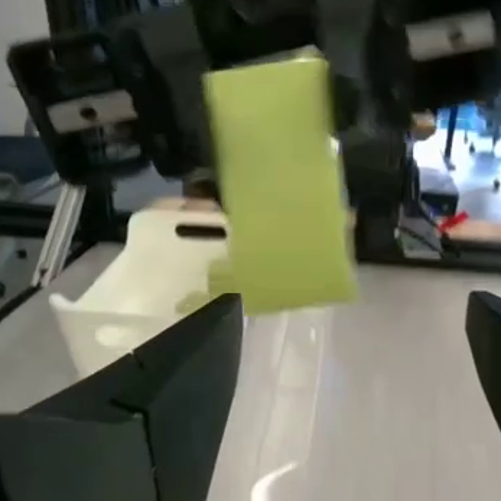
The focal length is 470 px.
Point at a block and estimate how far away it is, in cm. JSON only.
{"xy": [279, 181], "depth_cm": 11.4}
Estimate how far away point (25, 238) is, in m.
0.611
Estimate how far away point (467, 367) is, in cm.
41.4
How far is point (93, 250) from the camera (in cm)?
58.0
